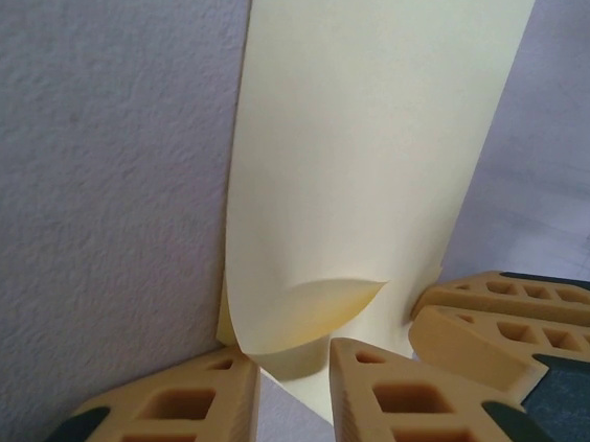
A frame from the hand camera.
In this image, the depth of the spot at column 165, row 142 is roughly six centimetres.
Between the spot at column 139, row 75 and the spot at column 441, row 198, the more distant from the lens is the spot at column 441, row 198.
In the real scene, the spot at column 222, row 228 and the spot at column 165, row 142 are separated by two centimetres, point to point.
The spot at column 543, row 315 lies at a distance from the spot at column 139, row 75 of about fourteen centimetres.
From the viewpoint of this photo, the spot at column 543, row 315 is fourteen centimetres away.
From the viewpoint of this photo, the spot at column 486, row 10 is eleven centimetres away.
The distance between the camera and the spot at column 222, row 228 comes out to eight centimetres.
